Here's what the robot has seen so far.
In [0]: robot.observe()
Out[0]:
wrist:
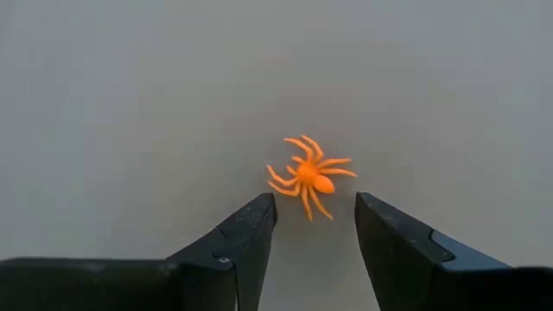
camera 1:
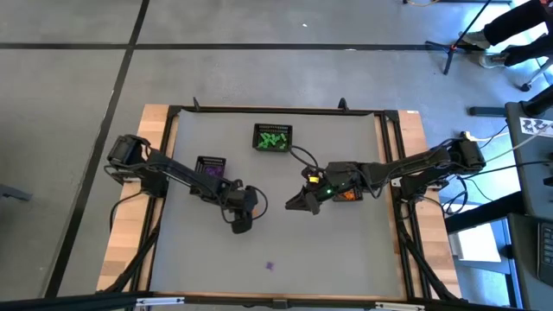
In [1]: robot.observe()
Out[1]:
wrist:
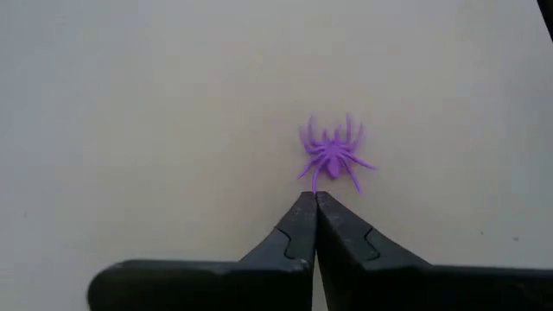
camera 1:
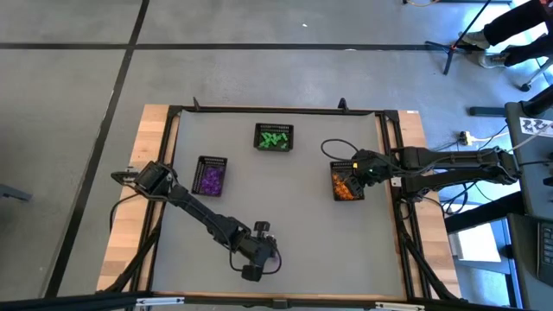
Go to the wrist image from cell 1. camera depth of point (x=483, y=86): 4.8 in
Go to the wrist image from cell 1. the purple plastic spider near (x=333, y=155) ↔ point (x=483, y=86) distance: 3.0 in
